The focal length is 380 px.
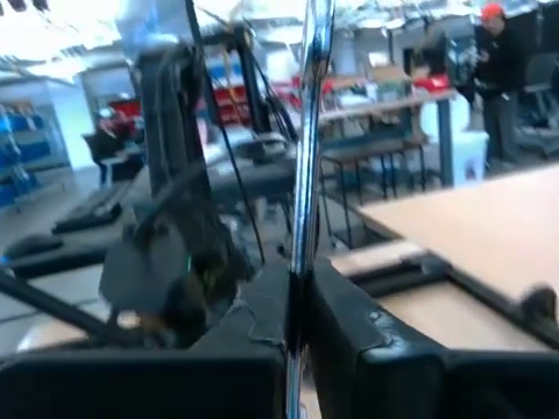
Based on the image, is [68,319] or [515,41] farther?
[515,41]

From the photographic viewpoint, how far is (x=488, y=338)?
0.484 m

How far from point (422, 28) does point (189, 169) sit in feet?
14.137

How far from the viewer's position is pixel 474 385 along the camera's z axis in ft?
0.115

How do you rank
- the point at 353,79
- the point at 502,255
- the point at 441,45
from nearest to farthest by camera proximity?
1. the point at 502,255
2. the point at 353,79
3. the point at 441,45

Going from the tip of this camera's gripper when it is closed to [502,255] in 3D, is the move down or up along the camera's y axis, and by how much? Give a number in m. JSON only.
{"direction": "down", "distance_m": 0.065}

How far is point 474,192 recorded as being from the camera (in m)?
1.101

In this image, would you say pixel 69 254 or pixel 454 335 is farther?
pixel 69 254

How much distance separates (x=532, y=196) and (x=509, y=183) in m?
0.155

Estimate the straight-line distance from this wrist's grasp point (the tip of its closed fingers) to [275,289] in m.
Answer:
0.029

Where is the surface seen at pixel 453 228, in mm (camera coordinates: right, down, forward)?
(388, 43, 859)

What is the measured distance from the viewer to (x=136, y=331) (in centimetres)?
55.0

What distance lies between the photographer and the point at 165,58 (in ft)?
1.334

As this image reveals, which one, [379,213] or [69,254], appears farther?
[379,213]

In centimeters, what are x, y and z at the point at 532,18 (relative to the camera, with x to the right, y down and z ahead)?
(248.5, -188.5, 380.4)

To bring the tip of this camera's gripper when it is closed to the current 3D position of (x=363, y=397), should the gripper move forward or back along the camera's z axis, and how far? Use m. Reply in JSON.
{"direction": "back", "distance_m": 0.051}

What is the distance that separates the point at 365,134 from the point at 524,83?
2.086m

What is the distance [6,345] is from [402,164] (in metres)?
2.904

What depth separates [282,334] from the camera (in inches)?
2.51

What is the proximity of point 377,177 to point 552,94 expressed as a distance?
2.338 meters

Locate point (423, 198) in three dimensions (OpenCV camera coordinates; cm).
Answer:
(42.3, -3.2, 113.3)

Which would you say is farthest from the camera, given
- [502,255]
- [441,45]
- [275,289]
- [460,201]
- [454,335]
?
[441,45]

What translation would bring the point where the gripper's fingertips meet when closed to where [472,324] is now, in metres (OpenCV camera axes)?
(0.253, 0.135, 0.406)

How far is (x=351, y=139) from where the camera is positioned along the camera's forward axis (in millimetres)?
3046

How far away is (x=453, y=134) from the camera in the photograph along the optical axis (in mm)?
2797

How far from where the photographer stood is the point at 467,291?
58.2cm
